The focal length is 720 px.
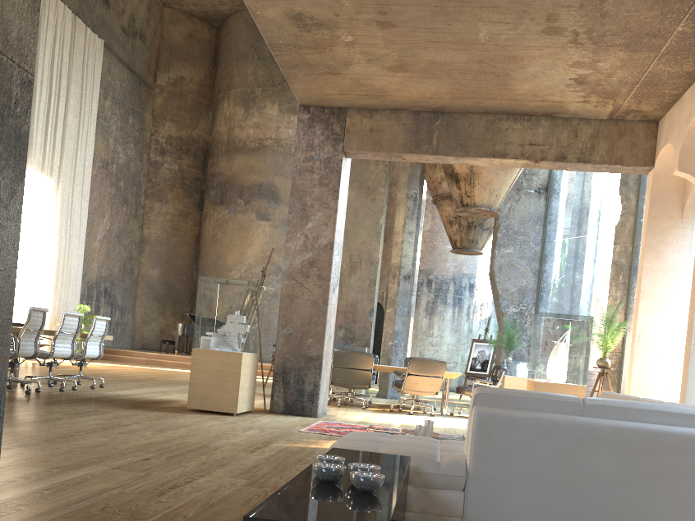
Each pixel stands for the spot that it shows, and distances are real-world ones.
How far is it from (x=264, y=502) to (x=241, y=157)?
22.3m

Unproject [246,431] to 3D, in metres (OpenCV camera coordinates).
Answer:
(-0.95, 1.60, 6.61)

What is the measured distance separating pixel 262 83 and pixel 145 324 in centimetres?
860

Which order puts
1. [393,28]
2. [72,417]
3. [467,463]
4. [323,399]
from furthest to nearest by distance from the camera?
[323,399] > [393,28] > [72,417] > [467,463]

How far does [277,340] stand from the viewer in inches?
353

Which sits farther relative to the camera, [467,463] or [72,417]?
[72,417]

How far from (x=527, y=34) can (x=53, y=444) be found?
17.5 ft

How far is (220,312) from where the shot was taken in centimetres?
4448

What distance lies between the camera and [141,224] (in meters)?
23.8

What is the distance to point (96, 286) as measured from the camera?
68.6 feet

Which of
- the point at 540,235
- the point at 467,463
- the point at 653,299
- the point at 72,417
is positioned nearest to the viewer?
the point at 467,463

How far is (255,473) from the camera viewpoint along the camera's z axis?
447cm

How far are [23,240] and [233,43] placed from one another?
10839mm

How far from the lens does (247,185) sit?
76.9 ft

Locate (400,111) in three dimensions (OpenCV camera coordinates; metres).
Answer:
(0.64, -1.79, 9.16)

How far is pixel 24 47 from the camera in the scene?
96.6 inches

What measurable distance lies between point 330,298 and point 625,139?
12.9ft

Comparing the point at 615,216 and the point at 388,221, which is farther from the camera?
the point at 388,221

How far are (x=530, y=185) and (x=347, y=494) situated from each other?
13.8m

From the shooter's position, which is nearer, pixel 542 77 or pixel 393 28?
pixel 393 28

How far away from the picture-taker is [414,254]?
17007 mm

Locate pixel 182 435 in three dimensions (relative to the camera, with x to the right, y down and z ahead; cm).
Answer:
(-139, 147, 594)

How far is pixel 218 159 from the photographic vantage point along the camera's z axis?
957 inches
